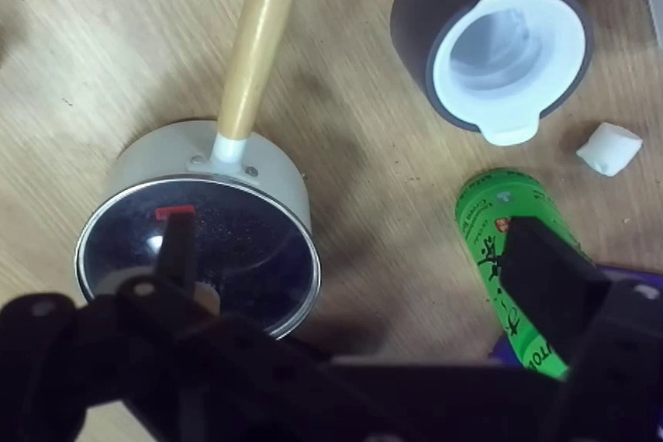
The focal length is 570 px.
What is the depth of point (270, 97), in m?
0.413
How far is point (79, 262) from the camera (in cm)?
39.7
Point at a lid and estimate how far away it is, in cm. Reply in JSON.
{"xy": [256, 250], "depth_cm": 37.2}
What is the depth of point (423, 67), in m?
0.320
